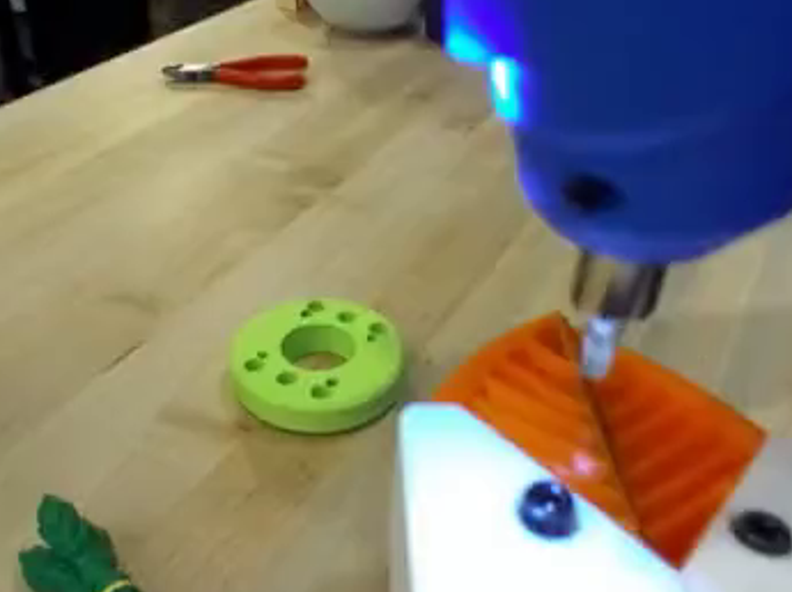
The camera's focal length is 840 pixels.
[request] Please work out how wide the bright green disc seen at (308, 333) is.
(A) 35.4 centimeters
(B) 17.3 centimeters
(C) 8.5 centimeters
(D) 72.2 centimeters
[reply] C
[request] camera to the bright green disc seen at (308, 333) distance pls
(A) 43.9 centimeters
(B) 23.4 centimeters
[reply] A
